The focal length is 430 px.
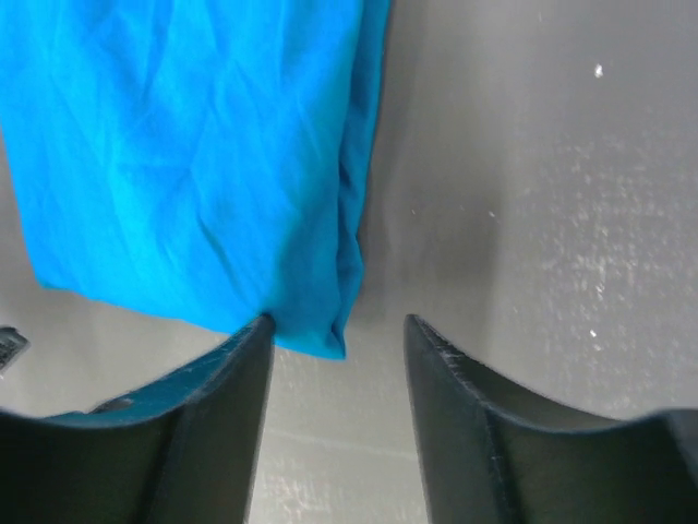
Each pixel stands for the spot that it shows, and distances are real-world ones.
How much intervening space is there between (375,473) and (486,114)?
15.2 centimetres

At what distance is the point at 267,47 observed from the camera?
0.421 ft

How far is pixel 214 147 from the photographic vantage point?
140mm

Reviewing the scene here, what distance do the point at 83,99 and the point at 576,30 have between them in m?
0.16

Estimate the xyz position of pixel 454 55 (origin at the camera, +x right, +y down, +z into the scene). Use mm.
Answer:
(34, -69, 139)

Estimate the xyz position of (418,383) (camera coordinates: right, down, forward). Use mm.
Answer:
(20, 33, 121)

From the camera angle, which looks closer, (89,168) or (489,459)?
(489,459)

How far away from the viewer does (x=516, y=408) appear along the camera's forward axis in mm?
73

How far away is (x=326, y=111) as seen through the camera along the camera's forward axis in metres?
0.13

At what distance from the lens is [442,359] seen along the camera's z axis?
3.99 inches

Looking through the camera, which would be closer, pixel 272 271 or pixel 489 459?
pixel 489 459

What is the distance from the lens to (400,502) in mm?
186

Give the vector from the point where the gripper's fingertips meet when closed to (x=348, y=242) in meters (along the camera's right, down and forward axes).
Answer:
(0.004, -0.028, 0.003)

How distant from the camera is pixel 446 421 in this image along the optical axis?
0.09 m

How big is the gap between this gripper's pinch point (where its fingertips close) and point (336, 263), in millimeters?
21

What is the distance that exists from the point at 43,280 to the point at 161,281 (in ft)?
0.24

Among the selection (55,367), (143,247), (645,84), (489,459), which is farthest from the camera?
(55,367)

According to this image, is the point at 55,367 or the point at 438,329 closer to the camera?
the point at 438,329

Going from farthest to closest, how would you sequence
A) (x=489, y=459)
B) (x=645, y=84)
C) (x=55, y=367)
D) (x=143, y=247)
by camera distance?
(x=55, y=367)
(x=143, y=247)
(x=645, y=84)
(x=489, y=459)

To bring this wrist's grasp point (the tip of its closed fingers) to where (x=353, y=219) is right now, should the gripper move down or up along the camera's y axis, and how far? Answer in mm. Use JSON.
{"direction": "up", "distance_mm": 36}

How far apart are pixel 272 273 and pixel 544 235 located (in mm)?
92

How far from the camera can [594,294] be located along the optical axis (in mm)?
142

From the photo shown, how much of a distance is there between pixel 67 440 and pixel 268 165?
0.345 feet

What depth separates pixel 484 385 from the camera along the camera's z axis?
8.6 centimetres

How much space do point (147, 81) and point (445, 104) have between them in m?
0.10

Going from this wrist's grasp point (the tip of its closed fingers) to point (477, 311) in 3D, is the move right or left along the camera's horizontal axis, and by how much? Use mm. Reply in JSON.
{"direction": "right", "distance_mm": 51}

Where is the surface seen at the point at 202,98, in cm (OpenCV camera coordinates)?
(-4.8, -5.5, 14.0)
